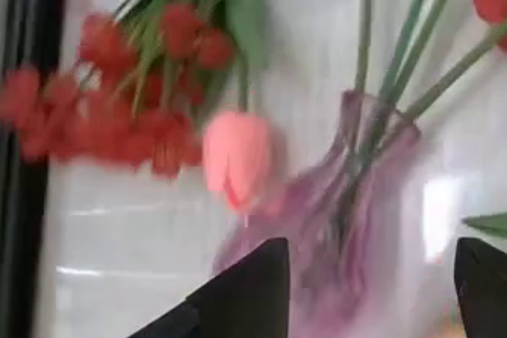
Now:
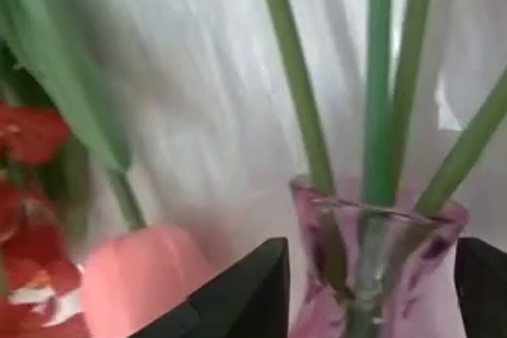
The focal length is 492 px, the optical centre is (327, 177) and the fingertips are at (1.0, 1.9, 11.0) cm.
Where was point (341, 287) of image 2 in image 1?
[352, 149]
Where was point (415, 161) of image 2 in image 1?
[407, 97]
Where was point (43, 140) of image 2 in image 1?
[217, 54]
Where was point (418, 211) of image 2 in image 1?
[404, 116]
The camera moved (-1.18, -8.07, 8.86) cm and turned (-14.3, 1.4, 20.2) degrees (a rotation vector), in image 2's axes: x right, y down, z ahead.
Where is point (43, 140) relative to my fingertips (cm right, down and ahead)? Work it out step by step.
In image 1: (217, 54)
Lens distortion: small
Without the rotation = (217, 54) rotated by (14.3, -1.4, -20.2) degrees = (132, -32)
Parallax in y = -32 - 140 = -172 px
Pixels from centre = -32 - 177 = -209 px
Depth = (focal length × move down - pixels from centre × move ahead) / parallax = (492 × (-8.07) - (-209) × 8.86) / (-172) = (-3970.44 - (-1851.74)) / (-172) = -2118.7 / (-172) = 12.3 cm
Right of the camera = (x - centre x) × depth / focal length = (43 - 327) × 12.3 / 492 = -7.1 cm
Down from the camera = (y - centre y) × depth / focal length = (140 - 177) × 12.3 / 492 = -0.9 cm
From the fingertips = (right, down, depth) - fingertips = (-7.1, -0.9, 12.3) - (1.0, 1.9, 11.0) = (-8.1, -2.8, 1.3) cm
Between the fingers? no
